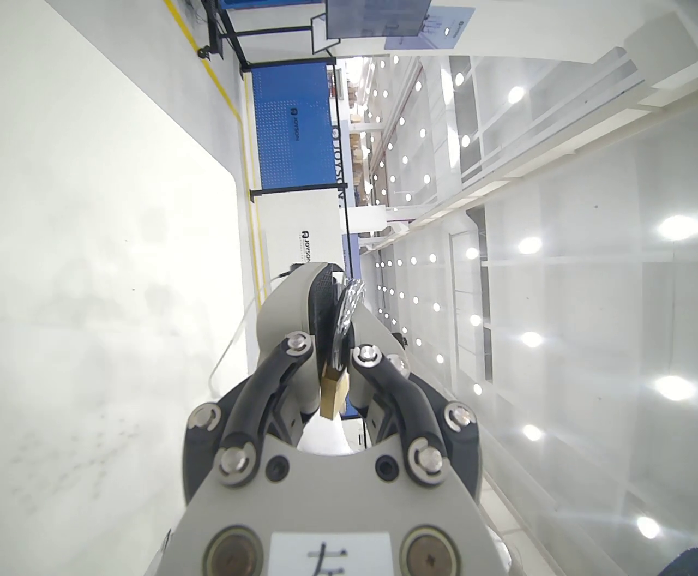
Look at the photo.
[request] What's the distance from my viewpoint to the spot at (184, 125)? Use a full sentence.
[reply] The spot at (184, 125) appears at a camera distance of 1.712 m.
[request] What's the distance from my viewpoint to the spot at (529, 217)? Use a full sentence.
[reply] The spot at (529, 217) appears at a camera distance of 5.897 m.
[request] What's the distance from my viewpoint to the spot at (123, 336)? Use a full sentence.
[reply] The spot at (123, 336) appears at a camera distance of 0.283 m.
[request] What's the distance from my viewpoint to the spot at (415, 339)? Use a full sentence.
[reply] The spot at (415, 339) appears at a camera distance of 9.496 m.
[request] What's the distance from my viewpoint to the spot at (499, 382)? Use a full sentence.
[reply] The spot at (499, 382) appears at a camera distance of 6.855 m.
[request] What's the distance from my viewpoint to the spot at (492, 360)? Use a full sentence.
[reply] The spot at (492, 360) appears at a camera distance of 7.002 m.
